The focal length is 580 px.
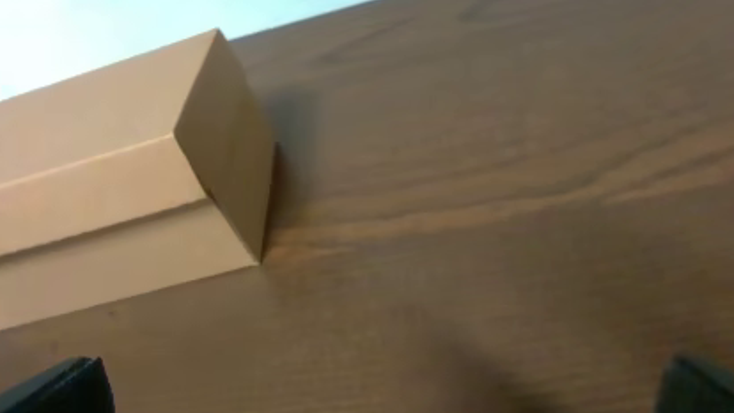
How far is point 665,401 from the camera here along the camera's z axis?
0.092 metres

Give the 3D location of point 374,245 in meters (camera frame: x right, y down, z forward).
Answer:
(0.005, 0.023, 0.338)

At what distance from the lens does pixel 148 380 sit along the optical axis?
32.0 cm

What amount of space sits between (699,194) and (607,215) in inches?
1.83

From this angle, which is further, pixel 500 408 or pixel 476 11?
pixel 476 11

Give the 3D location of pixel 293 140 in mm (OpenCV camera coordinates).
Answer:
(-57, -51, 449)

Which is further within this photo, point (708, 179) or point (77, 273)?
point (77, 273)

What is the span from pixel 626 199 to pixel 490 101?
0.440 feet

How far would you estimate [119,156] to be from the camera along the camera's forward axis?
0.290 metres

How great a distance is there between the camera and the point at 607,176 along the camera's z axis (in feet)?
1.047

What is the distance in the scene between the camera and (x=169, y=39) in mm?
647

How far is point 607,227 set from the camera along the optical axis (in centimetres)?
29.4

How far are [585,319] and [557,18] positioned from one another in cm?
28.9

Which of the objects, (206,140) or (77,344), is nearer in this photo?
(206,140)

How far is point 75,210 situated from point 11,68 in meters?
0.491

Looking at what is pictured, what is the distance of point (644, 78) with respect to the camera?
0.368 m

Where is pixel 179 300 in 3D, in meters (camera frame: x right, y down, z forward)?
(-0.115, 0.058, 0.358)

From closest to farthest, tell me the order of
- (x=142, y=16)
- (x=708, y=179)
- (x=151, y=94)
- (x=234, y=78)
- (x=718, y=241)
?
1. (x=718, y=241)
2. (x=708, y=179)
3. (x=151, y=94)
4. (x=234, y=78)
5. (x=142, y=16)

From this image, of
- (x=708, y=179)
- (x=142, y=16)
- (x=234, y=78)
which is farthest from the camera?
(x=142, y=16)

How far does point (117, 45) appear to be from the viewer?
65.5 centimetres

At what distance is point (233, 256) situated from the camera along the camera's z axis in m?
0.353

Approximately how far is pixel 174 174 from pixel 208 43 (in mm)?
114

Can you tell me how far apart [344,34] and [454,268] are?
33.0 centimetres
